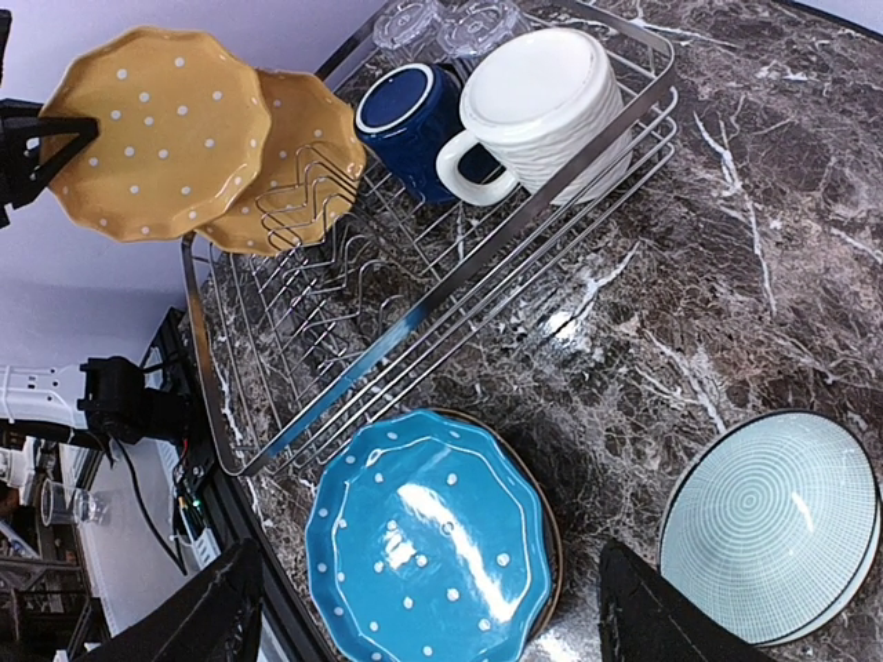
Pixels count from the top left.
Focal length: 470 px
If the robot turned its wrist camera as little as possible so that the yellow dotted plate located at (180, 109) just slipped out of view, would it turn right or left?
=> Right
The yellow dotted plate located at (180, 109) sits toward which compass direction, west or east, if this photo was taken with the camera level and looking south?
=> East
